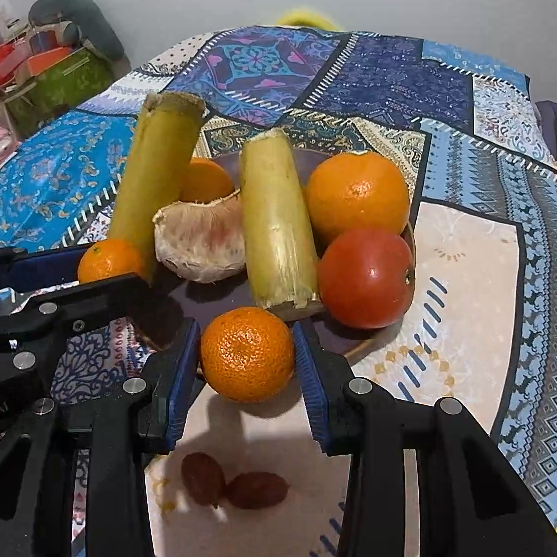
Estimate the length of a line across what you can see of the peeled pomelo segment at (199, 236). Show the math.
Real size ≈ 4.4 cm
Edges: (193, 202), (208, 282)
Size in the image = sqrt((208 - 193)^2 + (282 - 202)^2) = 81 px
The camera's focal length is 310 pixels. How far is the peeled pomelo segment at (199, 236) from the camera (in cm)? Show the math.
Distance from the camera = focal length * real size / size in the image = 310 * 4.4 / 81 = 16.8 cm
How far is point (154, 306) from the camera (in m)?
0.177
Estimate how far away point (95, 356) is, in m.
0.173
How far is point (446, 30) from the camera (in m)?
0.734
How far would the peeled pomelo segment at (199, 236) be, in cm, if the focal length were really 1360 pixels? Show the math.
Distance from the camera = focal length * real size / size in the image = 1360 * 4.4 / 81 = 73.9 cm
